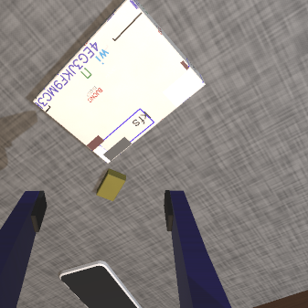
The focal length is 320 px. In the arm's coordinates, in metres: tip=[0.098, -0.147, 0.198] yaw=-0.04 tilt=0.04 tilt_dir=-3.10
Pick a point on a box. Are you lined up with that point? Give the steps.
Box: pixel (120, 82)
Where the gripper would land: (125, 69)
Offset right in the picture ≈ -0.004 m
Offset up in the picture ≈ -0.011 m
Picture right, in the arm's axes = (cos(yaw), sin(yaw)) = (cos(-0.04), sin(-0.04)) = (0.999, -0.040)
Picture up, in the arm's axes = (-sin(yaw), cos(yaw)) = (0.040, 0.999)
Move = offset right * picture right + offset up * picture up = -0.004 * (0.999, -0.040) + (-0.011) * (0.040, 0.999) = (-0.004, -0.011) m
Target = tip + move = (0.098, -0.147) + (-0.004, -0.011) = (0.094, -0.158) m
Length of the move = sqrt((-0.004)^2 + (-0.011)^2) = 0.012 m
Lined up (within 0.02 m)? 0.012 < 0.02, so yes
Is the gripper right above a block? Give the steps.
Block: pixel (111, 185)
Where the gripper would land: (125, 69)
Offset right in the picture ≈ -0.017 m
Offset up in the picture ≈ -0.127 m
Picture right, in the arm's axes = (cos(yaw), sin(yaw)) = (cos(-0.04), sin(-0.04)) = (0.999, -0.040)
Picture up, in the arm's axes = (-sin(yaw), cos(yaw)) = (0.040, 0.999)
Move = offset right * picture right + offset up * picture up = -0.017 * (0.999, -0.040) + (-0.127) * (0.040, 0.999) = (-0.022, -0.126) m
Target = tip + move = (0.098, -0.147) + (-0.022, -0.126) = (0.076, -0.273) m
Length of the move = sqrt((-0.022)^2 + (-0.126)^2) = 0.128 m
Lined up (within 0.02 m)? 0.128 >= 0.02, so no
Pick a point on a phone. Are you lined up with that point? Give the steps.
Phone: pixel (103, 293)
Where the gripper would land: (125, 69)
Offset right in the picture ≈ -0.035 m
Offset up in the picture ≈ -0.328 m
Picture right, in the arm's axes = (cos(yaw), sin(yaw)) = (cos(-0.04), sin(-0.04)) = (0.999, -0.040)
Picture up, in the arm's axes = (-sin(yaw), cos(yaw)) = (0.040, 0.999)
Move = offset right * picture right + offset up * picture up = -0.035 * (0.999, -0.040) + (-0.328) * (0.040, 0.999) = (-0.048, -0.326) m
Target = tip + move = (0.098, -0.147) + (-0.048, -0.326) = (0.050, -0.473) m
Length of the move = sqrt((-0.048)^2 + (-0.326)^2) = 0.330 m
Lined up (within 0.02 m)? 0.330 >= 0.02, so no
